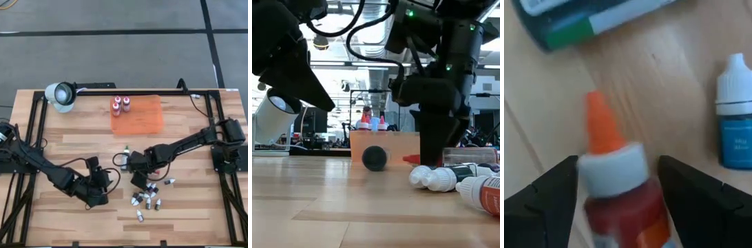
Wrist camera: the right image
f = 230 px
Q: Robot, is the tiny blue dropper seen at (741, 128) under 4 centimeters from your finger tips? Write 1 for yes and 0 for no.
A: 0
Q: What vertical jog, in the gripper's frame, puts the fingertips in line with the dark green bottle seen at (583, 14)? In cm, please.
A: 6.5 centimeters up.
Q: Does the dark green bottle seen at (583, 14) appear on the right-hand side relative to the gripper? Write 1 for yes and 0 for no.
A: 0
